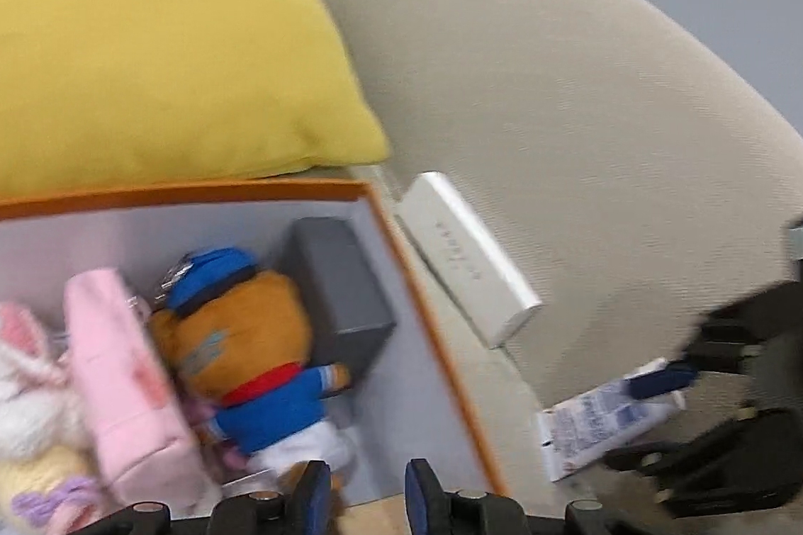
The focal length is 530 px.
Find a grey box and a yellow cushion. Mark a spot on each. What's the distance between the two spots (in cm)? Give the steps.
Grey box: pixel (324, 258), depth ≈ 26.4 cm
Yellow cushion: pixel (76, 32), depth ≈ 28.3 cm
Difference in the image plane ≈ 25.4 cm
Depth difference = 28.3 - 26.4 = 1.9 cm
Straight-line distance = sqrt(difference in the image plane^2 + depth difference^2) = sqrt(25.4^2 + 1.9^2) = 25.5 cm
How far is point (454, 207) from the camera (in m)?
0.43
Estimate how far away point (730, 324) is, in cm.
24.7
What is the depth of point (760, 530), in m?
0.29
